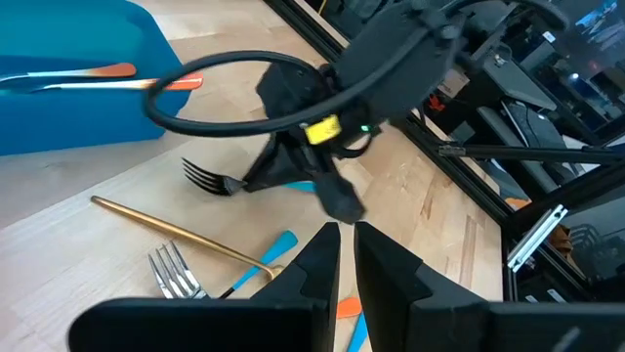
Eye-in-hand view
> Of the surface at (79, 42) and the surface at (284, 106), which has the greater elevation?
the surface at (284, 106)
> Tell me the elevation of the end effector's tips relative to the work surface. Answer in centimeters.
about 18.4 centimetres
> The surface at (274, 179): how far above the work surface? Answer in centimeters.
about 3.5 centimetres
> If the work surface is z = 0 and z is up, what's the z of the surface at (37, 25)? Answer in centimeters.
about 3.2 centimetres
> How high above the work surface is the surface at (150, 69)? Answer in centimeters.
about 2.9 centimetres
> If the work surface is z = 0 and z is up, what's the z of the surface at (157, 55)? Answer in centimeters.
about 4.9 centimetres
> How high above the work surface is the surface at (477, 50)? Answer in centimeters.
about 22.8 centimetres
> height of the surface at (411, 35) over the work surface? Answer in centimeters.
about 21.7 centimetres
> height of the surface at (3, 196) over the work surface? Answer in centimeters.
about 0.0 centimetres
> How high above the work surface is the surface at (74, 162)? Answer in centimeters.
about 0.0 centimetres
